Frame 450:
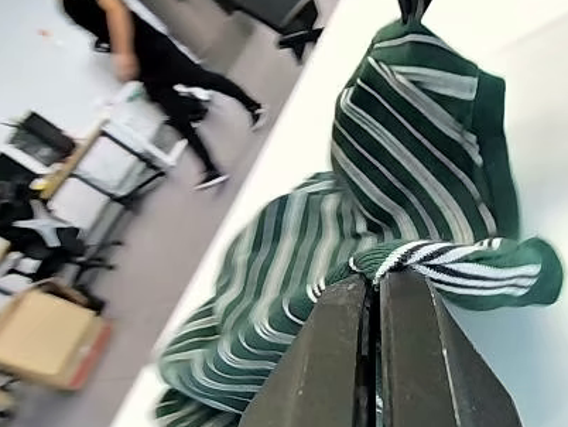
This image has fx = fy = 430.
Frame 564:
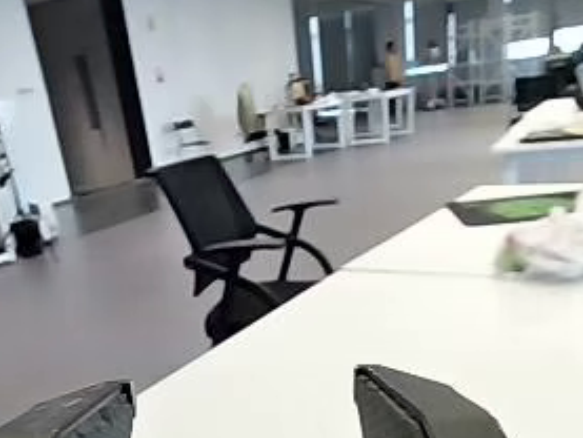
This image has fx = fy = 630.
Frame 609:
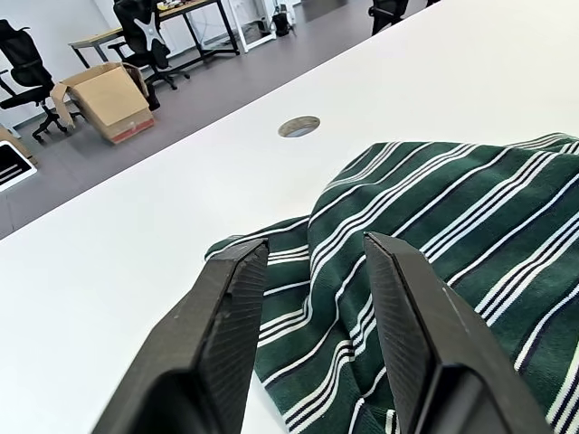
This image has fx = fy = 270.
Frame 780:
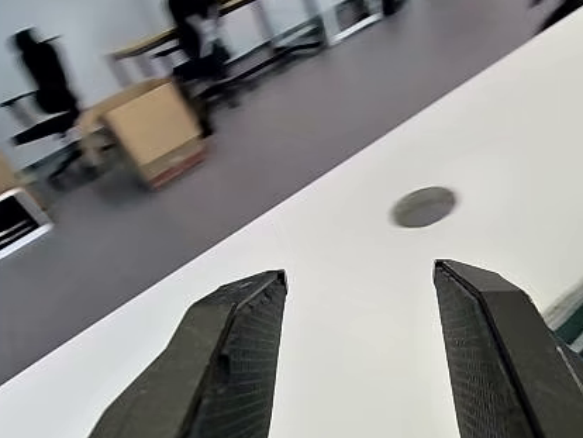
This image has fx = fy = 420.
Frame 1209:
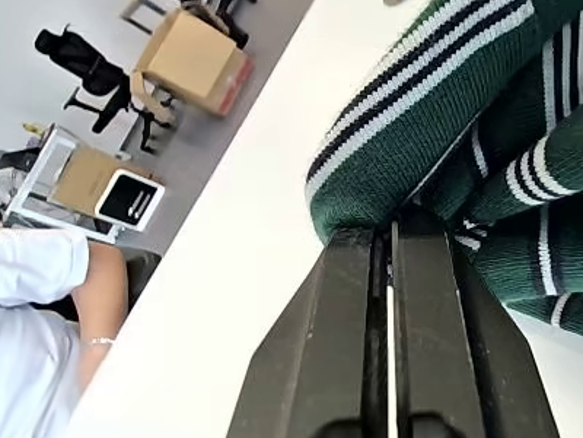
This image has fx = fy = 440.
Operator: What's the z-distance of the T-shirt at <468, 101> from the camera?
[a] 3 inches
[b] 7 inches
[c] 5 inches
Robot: [a] 3 inches
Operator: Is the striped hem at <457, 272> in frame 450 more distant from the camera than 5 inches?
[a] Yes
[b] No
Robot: [b] No
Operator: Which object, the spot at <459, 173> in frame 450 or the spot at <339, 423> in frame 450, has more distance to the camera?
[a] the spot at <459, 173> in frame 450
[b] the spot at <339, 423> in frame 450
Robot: [a] the spot at <459, 173> in frame 450
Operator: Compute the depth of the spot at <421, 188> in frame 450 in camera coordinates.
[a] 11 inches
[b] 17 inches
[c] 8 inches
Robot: [c] 8 inches
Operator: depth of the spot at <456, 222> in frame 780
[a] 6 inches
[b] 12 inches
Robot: [b] 12 inches
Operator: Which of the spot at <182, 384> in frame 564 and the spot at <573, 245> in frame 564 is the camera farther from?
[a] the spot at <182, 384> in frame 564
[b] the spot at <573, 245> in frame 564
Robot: [b] the spot at <573, 245> in frame 564
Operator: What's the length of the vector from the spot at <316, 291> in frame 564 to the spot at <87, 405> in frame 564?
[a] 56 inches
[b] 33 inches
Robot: [b] 33 inches
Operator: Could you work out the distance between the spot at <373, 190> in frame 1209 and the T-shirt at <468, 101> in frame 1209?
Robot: 1 inch
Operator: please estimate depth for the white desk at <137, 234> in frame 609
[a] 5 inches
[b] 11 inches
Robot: [b] 11 inches
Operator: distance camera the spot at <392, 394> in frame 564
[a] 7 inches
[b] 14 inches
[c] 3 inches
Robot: [c] 3 inches
